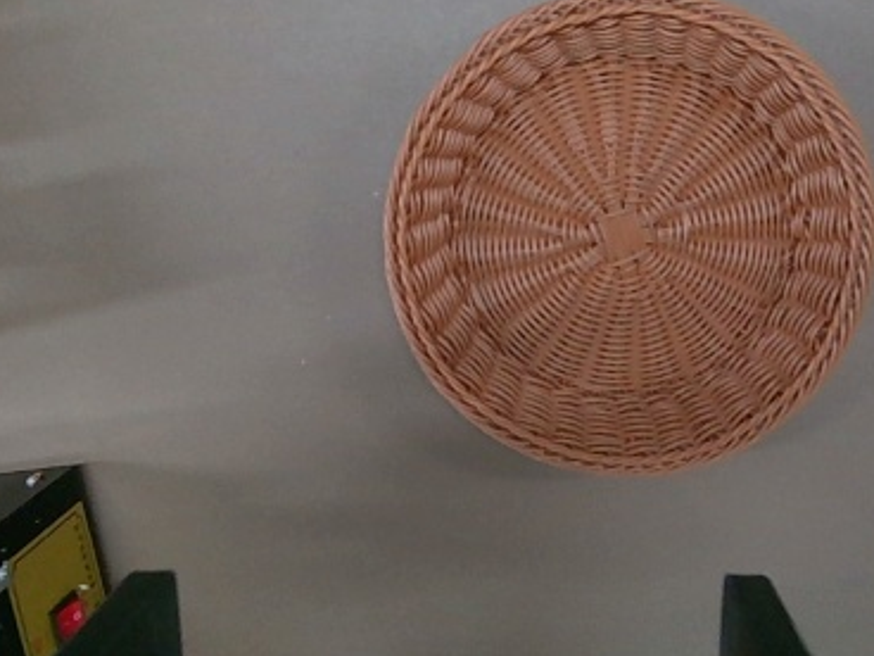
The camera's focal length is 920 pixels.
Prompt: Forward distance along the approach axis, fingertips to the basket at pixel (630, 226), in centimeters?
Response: 43.5 cm.

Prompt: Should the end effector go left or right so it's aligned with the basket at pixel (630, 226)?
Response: Right.

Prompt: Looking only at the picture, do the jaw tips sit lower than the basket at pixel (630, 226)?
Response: Yes.

